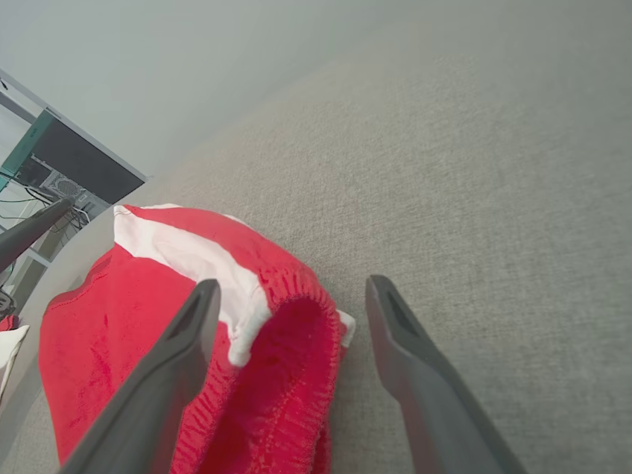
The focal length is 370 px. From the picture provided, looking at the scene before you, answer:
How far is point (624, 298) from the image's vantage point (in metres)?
0.120

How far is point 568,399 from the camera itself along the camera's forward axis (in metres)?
0.115

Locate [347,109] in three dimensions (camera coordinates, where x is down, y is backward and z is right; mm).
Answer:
(-95, -274, 23)

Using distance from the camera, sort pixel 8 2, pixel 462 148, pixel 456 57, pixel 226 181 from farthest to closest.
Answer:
pixel 8 2 > pixel 226 181 > pixel 456 57 > pixel 462 148

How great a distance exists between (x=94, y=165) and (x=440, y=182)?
132.9 cm

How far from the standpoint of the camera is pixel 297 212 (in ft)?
0.760

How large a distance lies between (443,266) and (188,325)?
110 millimetres

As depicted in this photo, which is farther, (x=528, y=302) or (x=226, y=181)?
(x=226, y=181)

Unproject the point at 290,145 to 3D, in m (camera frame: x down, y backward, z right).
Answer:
(-0.073, -0.292, -0.021)

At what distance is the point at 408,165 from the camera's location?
0.201 metres

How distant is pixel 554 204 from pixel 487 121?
62mm

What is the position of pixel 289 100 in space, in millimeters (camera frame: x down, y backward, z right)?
(-132, -351, -26)

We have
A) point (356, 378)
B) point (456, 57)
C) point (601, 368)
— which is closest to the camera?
point (601, 368)

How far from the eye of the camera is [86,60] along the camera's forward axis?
637 millimetres

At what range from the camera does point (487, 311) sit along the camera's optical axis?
5.48 inches

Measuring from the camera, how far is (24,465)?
10.58 inches

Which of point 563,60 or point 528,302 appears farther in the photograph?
point 563,60

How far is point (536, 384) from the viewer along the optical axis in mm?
120

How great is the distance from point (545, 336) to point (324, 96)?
0.249 metres

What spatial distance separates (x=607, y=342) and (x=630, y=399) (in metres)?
0.016

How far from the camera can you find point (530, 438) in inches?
4.51

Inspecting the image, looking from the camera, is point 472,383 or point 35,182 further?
point 35,182

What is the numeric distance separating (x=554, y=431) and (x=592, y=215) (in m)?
0.075
